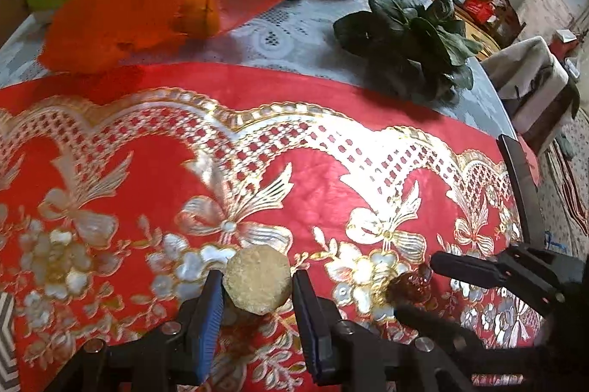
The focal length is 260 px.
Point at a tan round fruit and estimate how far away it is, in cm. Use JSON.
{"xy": [256, 281], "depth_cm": 11.2}
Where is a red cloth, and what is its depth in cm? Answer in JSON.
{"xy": [52, 175], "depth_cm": 14.5}
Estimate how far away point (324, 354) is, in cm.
6.9
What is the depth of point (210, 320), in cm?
8.5
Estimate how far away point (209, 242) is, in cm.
14.8
